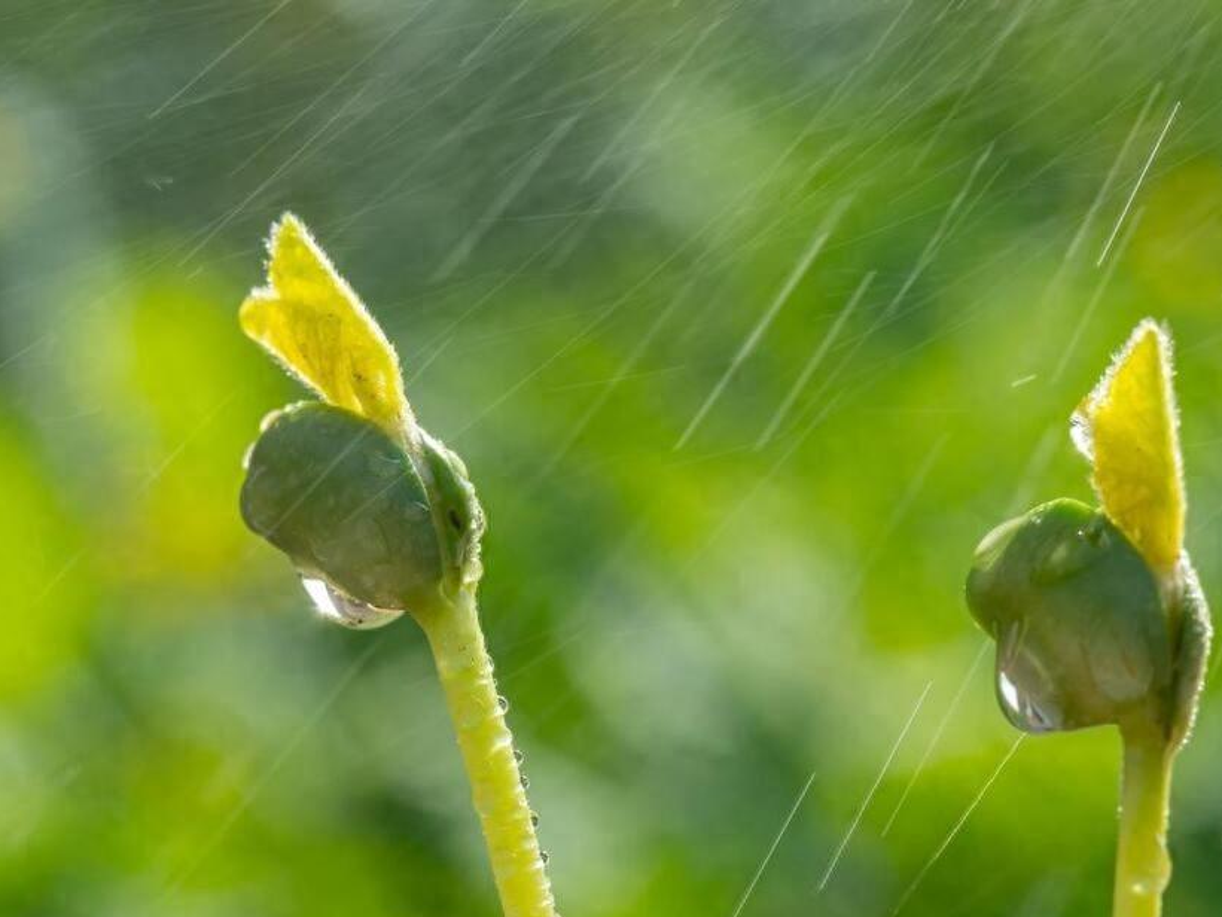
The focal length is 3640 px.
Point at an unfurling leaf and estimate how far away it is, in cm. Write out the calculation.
Location: (1139, 447)
Edge pixels: (1131, 332), (1158, 575)
Span in the image = sqrt((1158 - 1131)**2 + (575 - 332)**2) = 244 px
Physical span ~ 1.1 cm
Depth = focal length * physical span / span in the image = 3640 * 1.1 / 244 = 16.4 cm
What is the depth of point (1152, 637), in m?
0.16
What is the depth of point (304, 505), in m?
0.17
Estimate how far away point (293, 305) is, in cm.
17.0
